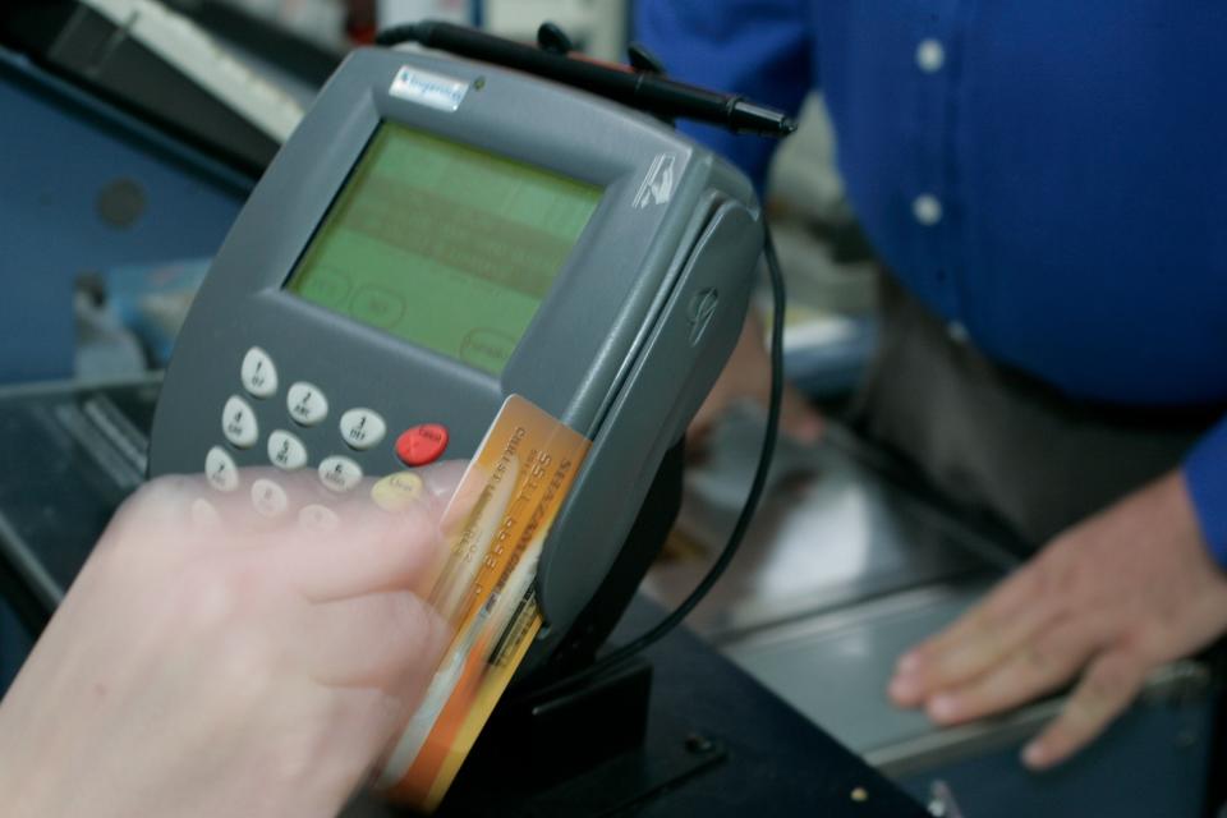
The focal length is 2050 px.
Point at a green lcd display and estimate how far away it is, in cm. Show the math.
Location: (445, 246)
Endpoints: (299, 261), (578, 235)
Size in pixels = √((578 - 299)² + (261 - 235)²) = 280 px
Physical size ≈ 6.7 cm
Distance = focal length · physical size / size in pixels = 2050 · 6.7 / 280 = 49.1 cm
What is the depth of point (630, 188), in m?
0.461
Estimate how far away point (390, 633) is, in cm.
42.6
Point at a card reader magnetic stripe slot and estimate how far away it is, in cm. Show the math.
Location: (643, 409)
Endpoints: (532, 658), (750, 214)
Size in pixels = √((750 - 532)² + (658 - 214)²) = 495 px
Physical size ≈ 11.0 cm
Distance = focal length · physical size / size in pixels = 2050 · 11.0 / 495 = 45.6 cm
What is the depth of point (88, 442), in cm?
62.9
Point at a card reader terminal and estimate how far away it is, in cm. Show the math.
Location: (467, 294)
Endpoints: (180, 340), (758, 248)
Size in pixels = √((758 - 180)² + (340 - 248)²) = 585 px
Physical size ≈ 13.6 cm
Distance = focal length · physical size / size in pixels = 2050 · 13.6 / 585 = 47.7 cm
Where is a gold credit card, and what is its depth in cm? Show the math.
Location: (486, 591)
Endpoints: (421, 809), (540, 410)
Size in pixels = √((540 - 421)² + (809 - 410)²) = 416 px
Physical size ≈ 9.0 cm
Distance = focal length · physical size / size in pixels = 2050 · 9.0 / 416 = 44.4 cm
